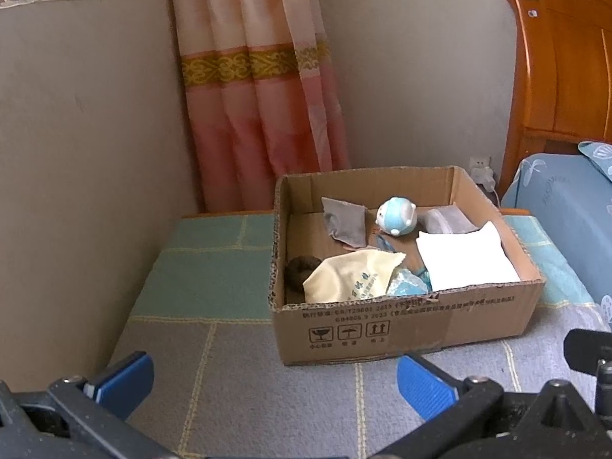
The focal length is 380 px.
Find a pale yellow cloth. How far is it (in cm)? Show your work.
Position in the image: (359, 274)
Edge pixels: (304, 283), (393, 269)
Span in the image = sqrt((393 - 304)**2 + (283 - 269)**2) = 90 px
Actual span ~ 9.4 cm
Depth = focal length * actual span / span in the image = 380 * 9.4 / 90 = 39.7 cm
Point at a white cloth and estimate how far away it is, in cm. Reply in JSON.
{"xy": [471, 258], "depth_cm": 37.6}
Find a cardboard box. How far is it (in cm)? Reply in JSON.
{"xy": [370, 329], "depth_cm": 31.0}
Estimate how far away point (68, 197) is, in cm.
34.1
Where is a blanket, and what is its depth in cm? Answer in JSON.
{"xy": [225, 395], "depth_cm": 32.7}
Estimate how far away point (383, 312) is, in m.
0.297
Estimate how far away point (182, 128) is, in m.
0.712
